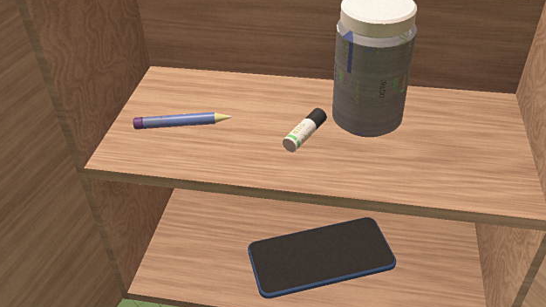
The range from the camera to point (341, 240) is 59.2cm.
The z-distance from the camera to point (472, 2) is 45.0cm.
In the comparison between the pen at (178, 120) and the jar at (372, 62), the closer to the camera is the jar.
The battery at (304, 130) appears at a camera distance of 44.9cm.
When point (436, 54) and the phone at (319, 257) are compared by camera distance, the farther is the phone at (319, 257).
Between point (178, 289) and point (118, 143), the one more in the foreground is point (118, 143).
Checking point (410, 226) against point (345, 30), the farther from the camera turns out to be point (410, 226).
